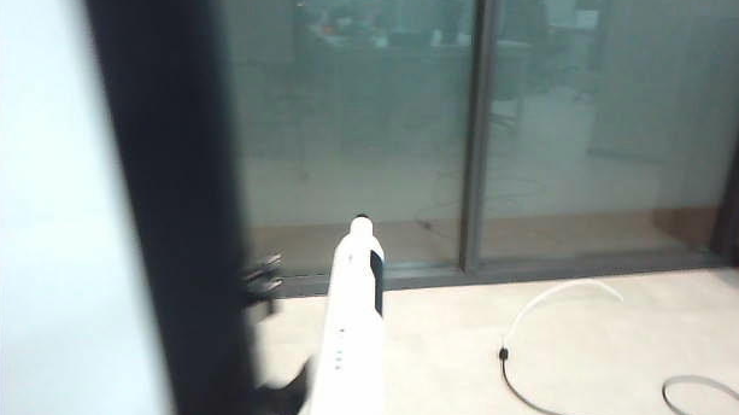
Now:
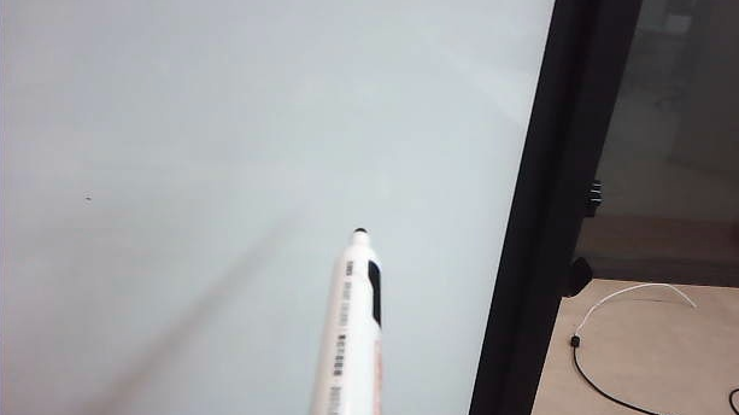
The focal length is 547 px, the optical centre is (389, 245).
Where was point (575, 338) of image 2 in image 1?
[503, 350]
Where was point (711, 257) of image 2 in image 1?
[632, 247]
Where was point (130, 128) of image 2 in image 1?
out of view
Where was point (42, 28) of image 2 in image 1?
out of view
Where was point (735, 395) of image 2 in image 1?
[669, 387]
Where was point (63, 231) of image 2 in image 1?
out of view
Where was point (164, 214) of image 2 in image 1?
out of view
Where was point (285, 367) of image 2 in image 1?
out of view
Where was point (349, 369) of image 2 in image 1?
moved
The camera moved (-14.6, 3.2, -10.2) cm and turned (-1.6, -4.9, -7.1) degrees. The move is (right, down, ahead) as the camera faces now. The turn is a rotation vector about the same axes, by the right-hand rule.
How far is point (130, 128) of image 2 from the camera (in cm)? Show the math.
Match in image 1: out of view, so can't triangulate
Depth ≈ 29.1 cm
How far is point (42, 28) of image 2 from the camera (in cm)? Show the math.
Match in image 1: out of view, so can't triangulate
Depth ≈ 26.8 cm
